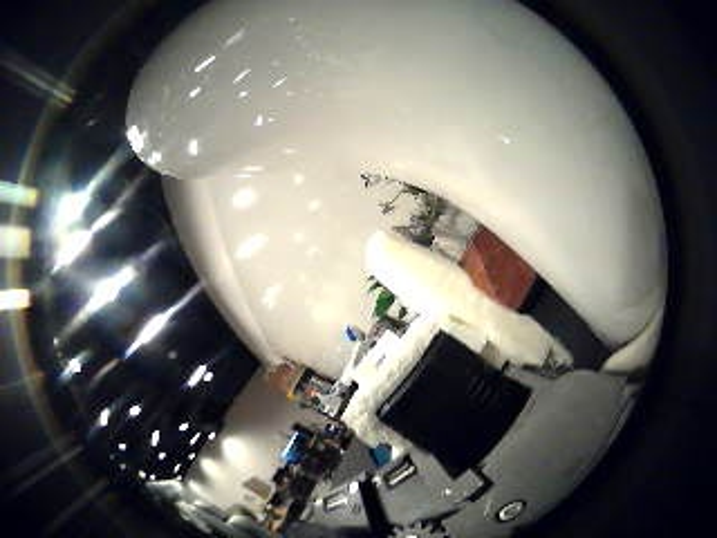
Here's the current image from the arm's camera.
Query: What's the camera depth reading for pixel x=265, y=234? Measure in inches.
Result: 34.0
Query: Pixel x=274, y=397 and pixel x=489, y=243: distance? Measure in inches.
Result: 284.7
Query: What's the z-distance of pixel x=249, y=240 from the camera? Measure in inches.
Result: 38.2
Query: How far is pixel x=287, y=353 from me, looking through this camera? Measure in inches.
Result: 88.5
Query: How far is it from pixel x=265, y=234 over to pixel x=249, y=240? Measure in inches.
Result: 8.1
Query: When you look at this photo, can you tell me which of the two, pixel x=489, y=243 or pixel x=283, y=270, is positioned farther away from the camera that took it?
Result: pixel x=283, y=270
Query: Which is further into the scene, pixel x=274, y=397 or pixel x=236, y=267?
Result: pixel x=274, y=397
